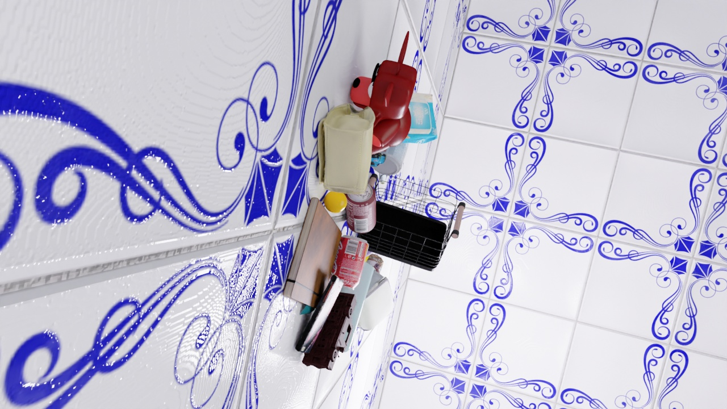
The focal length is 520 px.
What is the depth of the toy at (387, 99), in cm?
92.8
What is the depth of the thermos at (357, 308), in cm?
120.1
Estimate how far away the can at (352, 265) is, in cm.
108.6
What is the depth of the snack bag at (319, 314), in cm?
97.7
